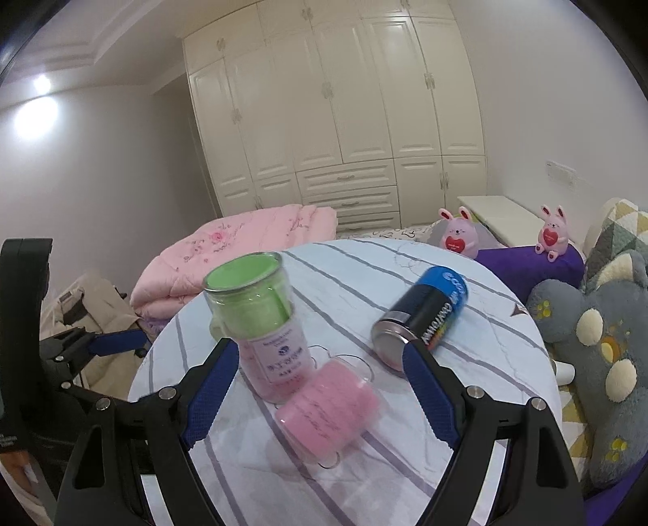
Give me the range from the camera to the small pink cup located at (328, 412). Answer in cm. Answer in a sentence.
Answer: The estimated depth of the small pink cup located at (328, 412) from the camera is 15.3 cm.
When you look at this picture and think about how far things are from the camera, which would you say is nearer, the blue-black can located at (425, 315) or the spot at pixel (357, 128)? Answer in a sentence.
Answer: Depth-wise, of the blue-black can located at (425, 315) and the spot at pixel (357, 128), the nearer is the blue-black can located at (425, 315).
Looking at this photo, would you say the spot at pixel (284, 244) is nearer to the camera than the spot at pixel (331, 454)?
Answer: No
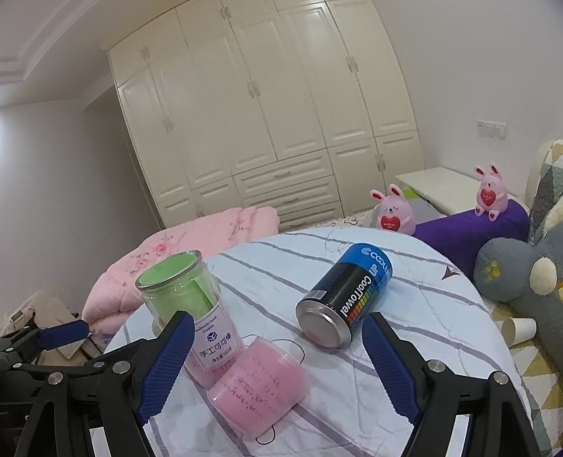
Give me the range from the camera to the spot at pixel (238, 283). Answer in cm. Answer in a sentence.
Answer: The estimated depth of the spot at pixel (238, 283) from the camera is 41.4 cm.
When you look at this picture and think about how far things are from the camera, which would you say is nearer, the spot at pixel (465, 290) or the spot at pixel (163, 233)? Answer in a sentence.
Answer: Depth-wise, of the spot at pixel (465, 290) and the spot at pixel (163, 233), the nearer is the spot at pixel (465, 290).
Looking at this photo, would you say the spot at pixel (406, 221) is nearer to the camera than the spot at pixel (316, 239)?
Answer: No
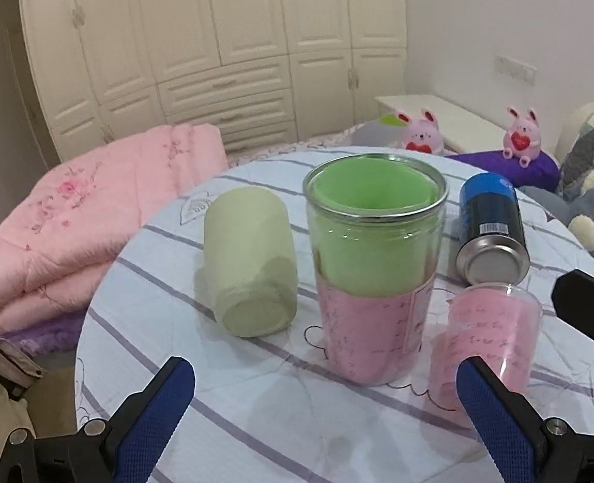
Give me the range from the camera to the pale green cup located at (247, 263). Answer in cm. Answer in a sentence.
Answer: The estimated depth of the pale green cup located at (247, 263) from the camera is 21.8 cm.
When you look at this picture and think about how far things are from the camera, which would you say is nearer, the spot at pixel (361, 360) or the spot at pixel (471, 373)? Answer in a sentence.
Answer: Depth-wise, of the spot at pixel (361, 360) and the spot at pixel (471, 373), the nearer is the spot at pixel (471, 373).
Looking at this photo, would you say the round striped table located at (278, 471) is nearer to the camera than the spot at pixel (378, 1)?
Answer: Yes
